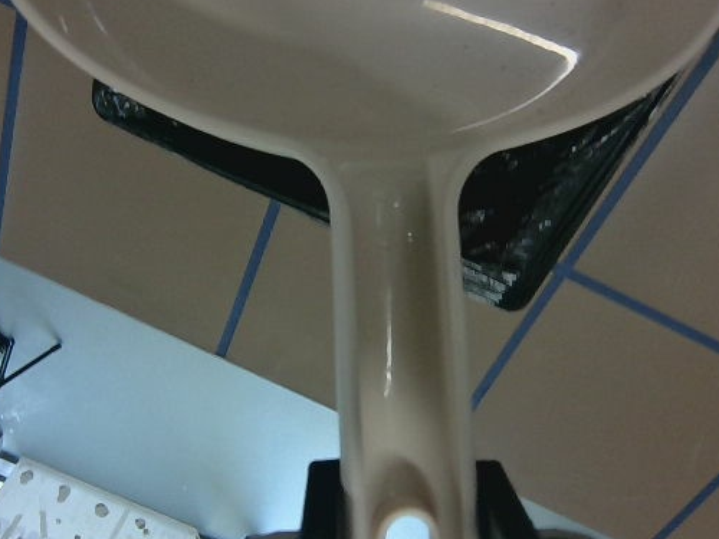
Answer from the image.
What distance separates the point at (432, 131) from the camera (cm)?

22.3 cm

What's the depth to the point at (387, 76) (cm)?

23.0 cm

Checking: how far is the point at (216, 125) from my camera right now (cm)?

16.4 cm

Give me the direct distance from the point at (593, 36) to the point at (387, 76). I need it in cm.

6.9 cm

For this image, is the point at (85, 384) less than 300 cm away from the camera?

yes

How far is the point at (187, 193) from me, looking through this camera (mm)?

572 mm

